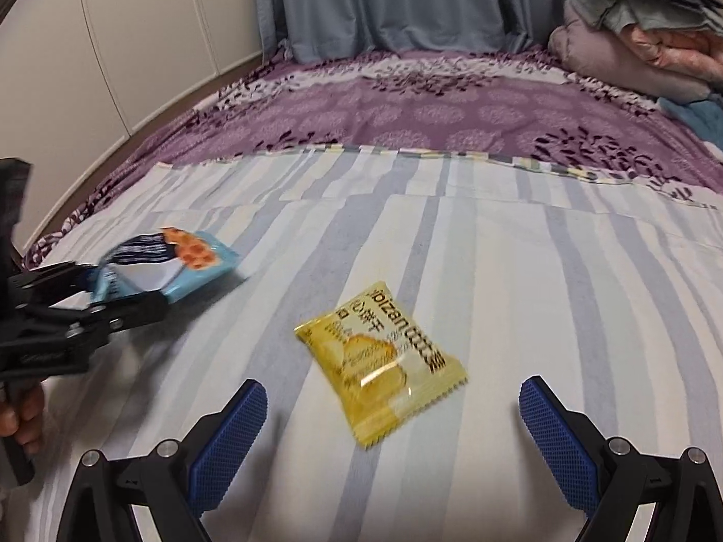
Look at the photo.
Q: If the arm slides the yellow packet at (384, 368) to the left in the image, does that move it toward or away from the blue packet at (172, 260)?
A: toward
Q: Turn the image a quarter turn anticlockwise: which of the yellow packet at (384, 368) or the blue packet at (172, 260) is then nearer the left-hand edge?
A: the blue packet
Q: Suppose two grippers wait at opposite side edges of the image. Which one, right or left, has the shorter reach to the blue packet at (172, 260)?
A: left
